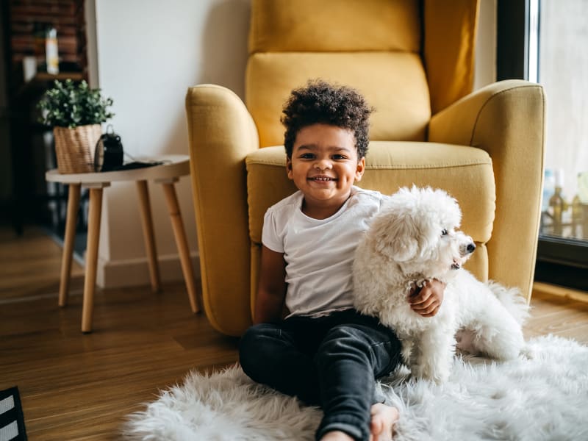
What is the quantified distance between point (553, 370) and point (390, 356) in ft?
1.29

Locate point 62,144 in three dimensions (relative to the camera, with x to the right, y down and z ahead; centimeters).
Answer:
(-79, -26, 177)

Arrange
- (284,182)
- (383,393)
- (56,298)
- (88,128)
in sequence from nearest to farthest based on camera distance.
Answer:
(383,393) → (284,182) → (88,128) → (56,298)

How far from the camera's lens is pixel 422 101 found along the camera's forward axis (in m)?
2.03

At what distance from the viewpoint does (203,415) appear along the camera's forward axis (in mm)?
973

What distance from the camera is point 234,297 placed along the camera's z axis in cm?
142

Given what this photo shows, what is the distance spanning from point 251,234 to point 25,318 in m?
1.00

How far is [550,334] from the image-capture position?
1431 mm

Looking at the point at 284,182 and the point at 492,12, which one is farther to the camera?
the point at 492,12

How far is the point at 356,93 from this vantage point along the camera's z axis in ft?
4.18

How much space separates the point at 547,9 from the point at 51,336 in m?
2.35

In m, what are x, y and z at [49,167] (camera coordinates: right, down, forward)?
(-2.21, -0.48, 4.70)

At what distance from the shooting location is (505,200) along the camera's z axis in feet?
4.77

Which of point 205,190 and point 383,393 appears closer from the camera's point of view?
point 383,393

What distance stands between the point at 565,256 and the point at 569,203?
30 centimetres

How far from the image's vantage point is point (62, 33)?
16.8ft

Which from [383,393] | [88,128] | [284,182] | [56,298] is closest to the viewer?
[383,393]

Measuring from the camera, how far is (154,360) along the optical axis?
1.39 metres

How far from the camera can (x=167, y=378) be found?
4.15 feet

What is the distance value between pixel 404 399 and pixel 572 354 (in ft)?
1.64

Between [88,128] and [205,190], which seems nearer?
[205,190]

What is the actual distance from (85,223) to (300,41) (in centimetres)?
294

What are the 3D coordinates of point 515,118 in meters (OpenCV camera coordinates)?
(0.61, -0.28, 1.43)
